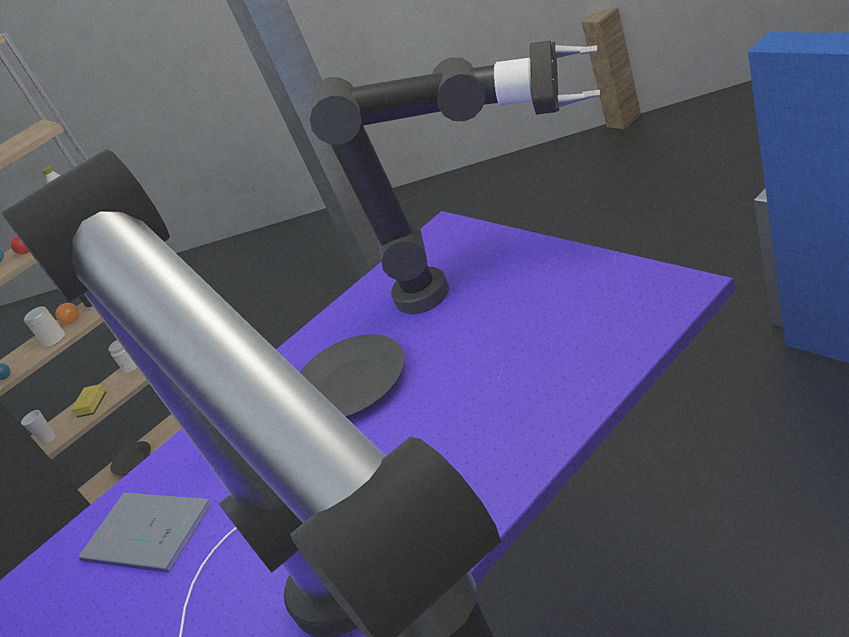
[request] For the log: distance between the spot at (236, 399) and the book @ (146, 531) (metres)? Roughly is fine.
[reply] The distance is about 0.8 metres.
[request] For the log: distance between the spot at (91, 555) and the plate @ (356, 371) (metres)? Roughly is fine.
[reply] The distance is about 0.5 metres.
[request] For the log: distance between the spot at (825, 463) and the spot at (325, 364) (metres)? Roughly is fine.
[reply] The distance is about 1.3 metres.
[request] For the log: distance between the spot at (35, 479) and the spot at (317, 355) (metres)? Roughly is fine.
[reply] The distance is about 1.4 metres.
